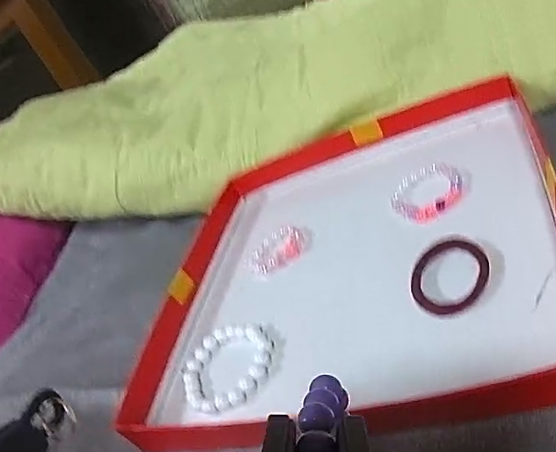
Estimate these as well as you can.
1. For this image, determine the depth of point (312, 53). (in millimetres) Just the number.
479
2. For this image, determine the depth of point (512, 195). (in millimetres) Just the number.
296
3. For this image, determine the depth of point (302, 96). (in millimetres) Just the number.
459
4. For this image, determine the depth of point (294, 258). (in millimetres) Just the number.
368
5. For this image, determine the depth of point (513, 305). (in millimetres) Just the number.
237
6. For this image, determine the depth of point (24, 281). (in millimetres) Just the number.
613
